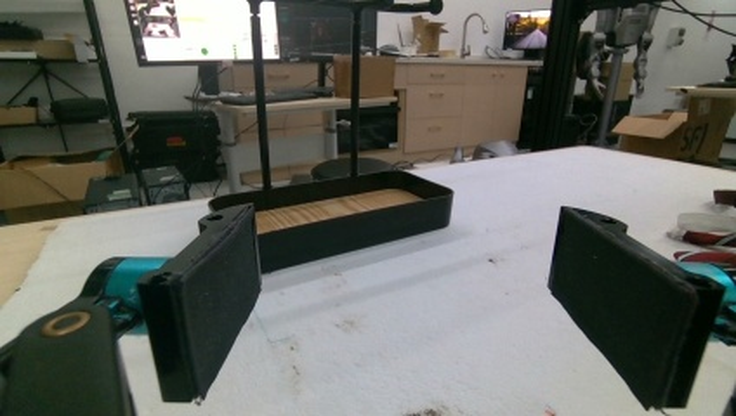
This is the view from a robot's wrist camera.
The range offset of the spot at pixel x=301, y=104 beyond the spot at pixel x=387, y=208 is 1.18 meters.
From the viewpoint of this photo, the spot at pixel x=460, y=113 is 3.24 meters away.
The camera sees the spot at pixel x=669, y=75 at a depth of 3.64 meters.
